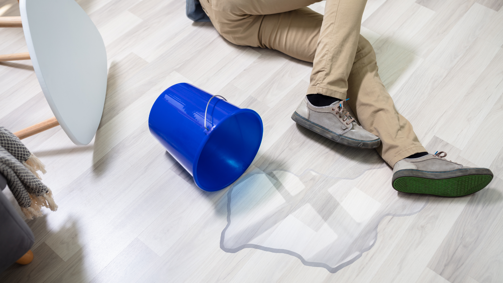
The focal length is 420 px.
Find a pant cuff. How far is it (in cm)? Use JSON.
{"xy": [406, 154], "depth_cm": 127.1}
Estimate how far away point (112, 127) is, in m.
1.454
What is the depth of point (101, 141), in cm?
142.4
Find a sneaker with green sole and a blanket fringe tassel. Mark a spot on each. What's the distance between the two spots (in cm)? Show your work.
Sneaker with green sole: at (438, 177), depth ≈ 122.2 cm
Blanket fringe tassel: at (39, 204), depth ≈ 112.9 cm
Offset in the image plane ≈ 112.1 cm
Depth offset = 122.2 − 112.9 = 9.3 cm
Total distance = √(offset in the image plane² + depth offset²) = √(112.1² + 9.3²) = 112.5 cm
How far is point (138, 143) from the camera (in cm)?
141.0
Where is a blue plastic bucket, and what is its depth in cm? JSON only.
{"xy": [209, 142], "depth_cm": 133.9}
